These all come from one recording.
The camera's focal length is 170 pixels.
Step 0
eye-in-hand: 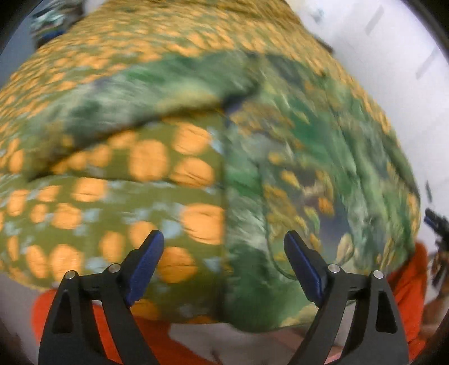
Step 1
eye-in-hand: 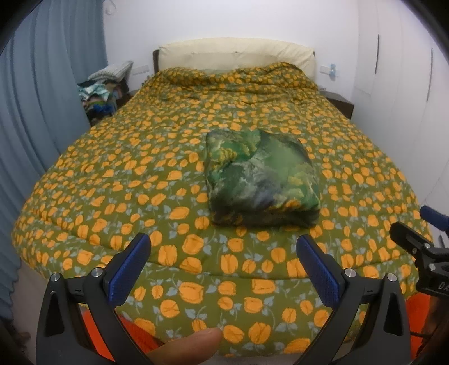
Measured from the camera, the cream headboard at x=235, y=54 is 130.2 cm away.
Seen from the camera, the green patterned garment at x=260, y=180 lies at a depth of 34.1 cm.
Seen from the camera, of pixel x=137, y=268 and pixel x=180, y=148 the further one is pixel x=180, y=148.
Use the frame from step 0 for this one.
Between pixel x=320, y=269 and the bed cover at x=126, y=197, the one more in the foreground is pixel x=320, y=269.
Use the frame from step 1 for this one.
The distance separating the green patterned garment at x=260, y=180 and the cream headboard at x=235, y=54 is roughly 156.9 cm.
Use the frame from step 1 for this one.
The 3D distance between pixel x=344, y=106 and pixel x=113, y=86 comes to 257.7 cm.
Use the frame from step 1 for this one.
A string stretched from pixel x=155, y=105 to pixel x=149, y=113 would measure 18.0 cm.
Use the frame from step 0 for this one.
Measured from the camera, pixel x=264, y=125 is 23.4 cm away.
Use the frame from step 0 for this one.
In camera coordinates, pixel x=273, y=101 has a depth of 25.9 cm.
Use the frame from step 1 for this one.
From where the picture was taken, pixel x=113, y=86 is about 148.4 cm away.
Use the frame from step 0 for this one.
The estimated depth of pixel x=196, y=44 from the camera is 35.2 cm.
